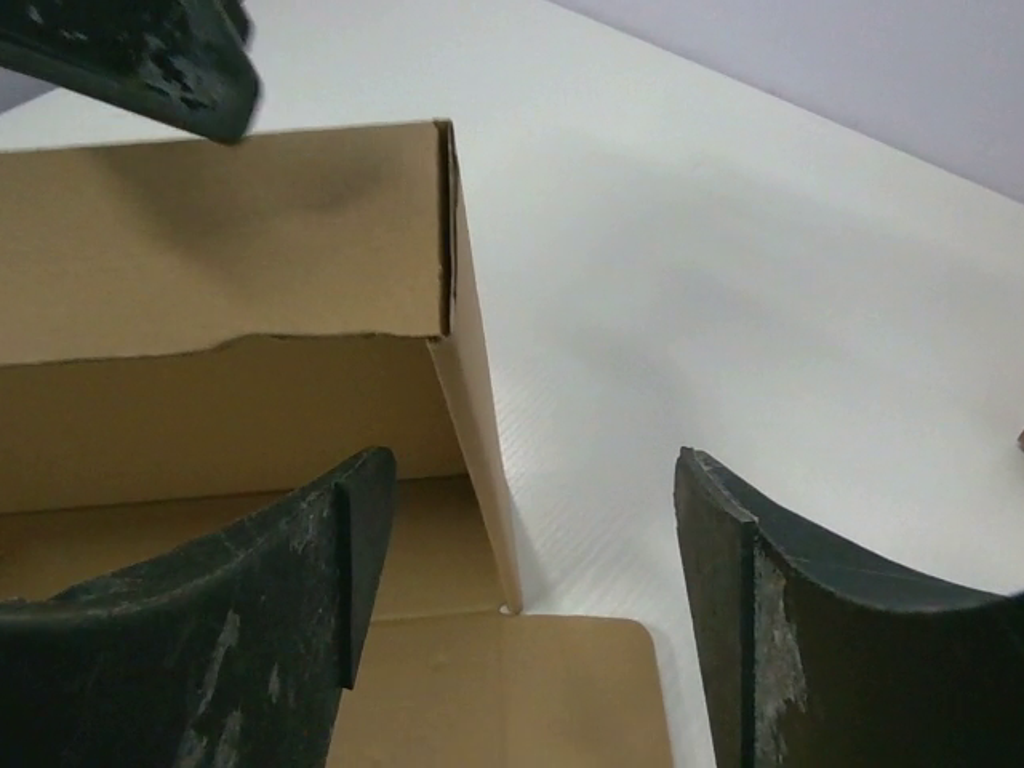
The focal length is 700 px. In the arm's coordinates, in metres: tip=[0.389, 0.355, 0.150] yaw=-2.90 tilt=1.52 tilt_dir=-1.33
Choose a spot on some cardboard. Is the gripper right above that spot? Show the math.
Cardboard: at (176, 316)
Going straight down, the gripper lands at: (547, 647)
Error right in the picture ≈ -0.061 m
Error up in the picture ≈ 0.007 m
Picture right, in the arm's axes = (cos(yaw), sin(yaw)) = (cos(-2.90), sin(-2.90)) = (-0.971, -0.239)
Picture up, in the arm's axes = (-sin(yaw), cos(yaw)) = (0.239, -0.971)
Move = error right × picture right + error up × picture up = -0.061 × (-0.971, -0.239) + 0.007 × (0.239, -0.971) = (0.061, 0.008) m
New position = tip + move = (0.389, 0.355) + (0.061, 0.008) = (0.450, 0.363) m
Length of the move = √(0.061² + 0.008²) = 0.062 m
Lined up (within 0.02 m)? 0.062 ≥ 0.02, so no
